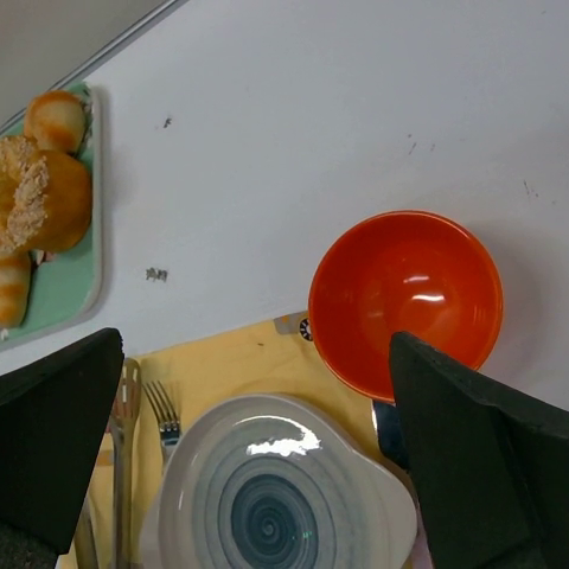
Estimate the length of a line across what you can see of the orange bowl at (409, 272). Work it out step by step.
True span ≈ 10.9 cm
Edge pixels: (313, 336), (494, 265)
Apparent span = √((494 − 313)² + (336 − 265)²) = 194 px
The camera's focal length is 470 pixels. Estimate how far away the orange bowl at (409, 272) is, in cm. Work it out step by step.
Depth = focal length × true span / apparent span = 470 × 10.9 / 194 = 26.4 cm
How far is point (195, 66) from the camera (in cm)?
48.9
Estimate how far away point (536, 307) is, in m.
0.276
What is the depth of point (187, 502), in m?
0.364
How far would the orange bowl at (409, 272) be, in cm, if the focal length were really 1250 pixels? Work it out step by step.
Depth = focal length × true span / apparent span = 1250 × 10.9 / 194 = 70.2 cm
